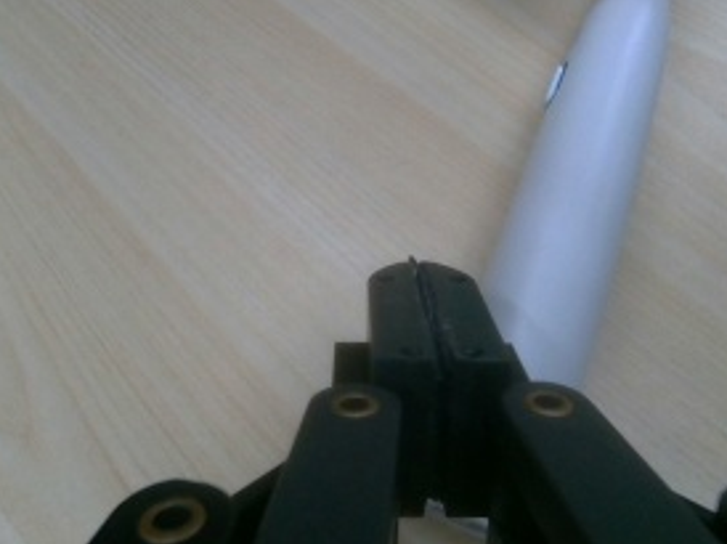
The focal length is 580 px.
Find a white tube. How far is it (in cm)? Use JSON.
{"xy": [553, 266], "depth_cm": 11.1}
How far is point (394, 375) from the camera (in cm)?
7.7
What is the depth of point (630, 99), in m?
0.147
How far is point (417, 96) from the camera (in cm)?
16.5
